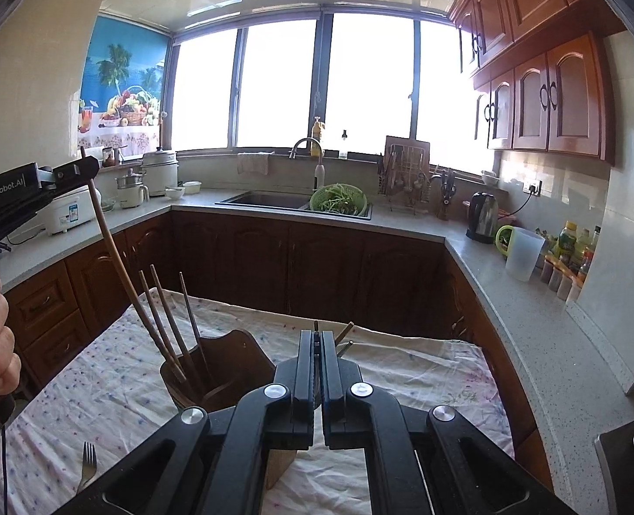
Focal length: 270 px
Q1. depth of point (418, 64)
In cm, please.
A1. approximately 141.0 centimetres

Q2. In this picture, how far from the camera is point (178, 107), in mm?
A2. approximately 1850 millimetres

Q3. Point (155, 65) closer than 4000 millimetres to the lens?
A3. yes

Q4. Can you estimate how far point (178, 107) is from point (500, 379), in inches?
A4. approximately 104.6 inches

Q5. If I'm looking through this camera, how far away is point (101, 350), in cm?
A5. approximately 38.6 centimetres

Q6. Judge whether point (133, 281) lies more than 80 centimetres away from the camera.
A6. yes

